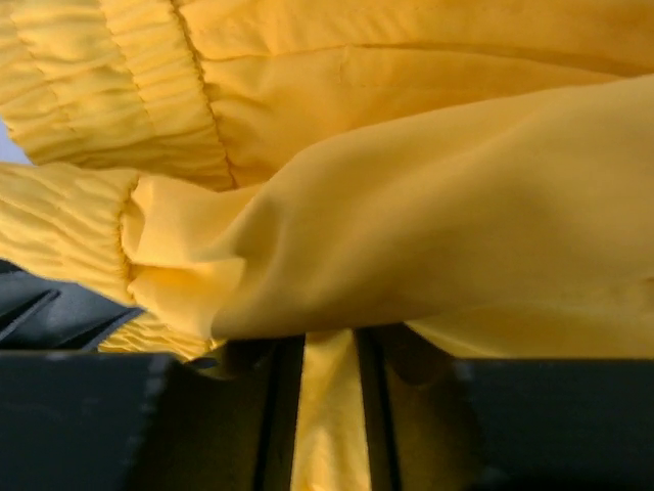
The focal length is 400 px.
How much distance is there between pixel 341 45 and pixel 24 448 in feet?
0.380

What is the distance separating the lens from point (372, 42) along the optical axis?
11.3cm

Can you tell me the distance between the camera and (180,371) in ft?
0.121

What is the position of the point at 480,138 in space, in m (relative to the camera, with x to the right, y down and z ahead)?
(0.038, -0.027, 0.100)

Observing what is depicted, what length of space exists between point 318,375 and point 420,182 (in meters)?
0.083

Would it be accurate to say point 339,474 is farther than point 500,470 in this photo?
Yes

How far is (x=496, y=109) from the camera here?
98mm

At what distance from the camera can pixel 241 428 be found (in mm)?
52

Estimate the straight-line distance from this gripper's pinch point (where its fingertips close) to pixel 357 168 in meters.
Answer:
0.058

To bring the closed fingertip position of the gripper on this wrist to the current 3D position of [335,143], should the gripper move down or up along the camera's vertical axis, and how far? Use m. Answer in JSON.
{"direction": "up", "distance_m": 0.044}

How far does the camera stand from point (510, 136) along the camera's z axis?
94mm

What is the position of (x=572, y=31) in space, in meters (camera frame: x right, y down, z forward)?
(0.060, -0.053, 0.097)

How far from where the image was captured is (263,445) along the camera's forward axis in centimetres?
6.4

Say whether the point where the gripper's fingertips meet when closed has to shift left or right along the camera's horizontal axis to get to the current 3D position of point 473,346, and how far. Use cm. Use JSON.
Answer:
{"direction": "right", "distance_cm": 4.6}

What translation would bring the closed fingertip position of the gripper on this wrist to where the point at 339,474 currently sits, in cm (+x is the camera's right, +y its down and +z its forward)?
(0.3, 7.4, 0.2)

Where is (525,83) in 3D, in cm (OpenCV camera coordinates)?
(5.3, -4.4, 10.7)

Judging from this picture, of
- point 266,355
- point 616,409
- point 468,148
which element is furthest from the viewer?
point 468,148

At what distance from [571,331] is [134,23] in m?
0.170

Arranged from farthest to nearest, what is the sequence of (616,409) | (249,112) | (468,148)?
(249,112) → (468,148) → (616,409)

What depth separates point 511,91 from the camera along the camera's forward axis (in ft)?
0.359

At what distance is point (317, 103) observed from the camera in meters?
0.122

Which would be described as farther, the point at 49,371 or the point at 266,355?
the point at 266,355

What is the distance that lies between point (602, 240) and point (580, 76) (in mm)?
44

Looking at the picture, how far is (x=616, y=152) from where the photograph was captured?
0.090 m

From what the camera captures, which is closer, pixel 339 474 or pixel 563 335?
pixel 563 335
